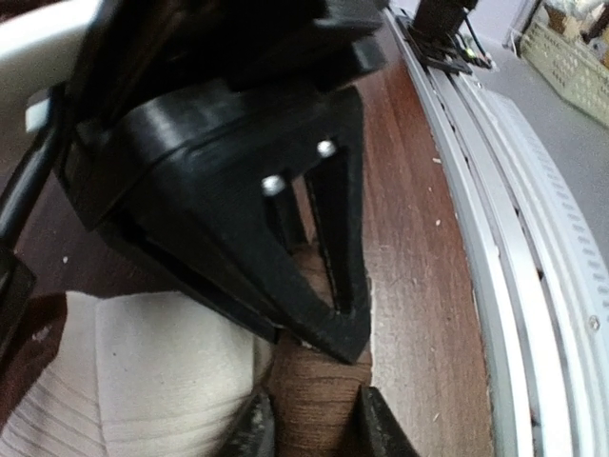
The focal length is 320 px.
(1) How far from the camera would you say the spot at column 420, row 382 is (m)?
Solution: about 0.116 m
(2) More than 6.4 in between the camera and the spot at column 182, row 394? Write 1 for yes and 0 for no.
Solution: 0
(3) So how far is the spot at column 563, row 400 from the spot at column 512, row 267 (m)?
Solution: about 0.081 m
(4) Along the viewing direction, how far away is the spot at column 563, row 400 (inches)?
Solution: about 4.5 in
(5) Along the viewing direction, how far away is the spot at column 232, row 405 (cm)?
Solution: about 10.1 cm
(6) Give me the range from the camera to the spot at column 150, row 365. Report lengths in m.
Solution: about 0.102 m
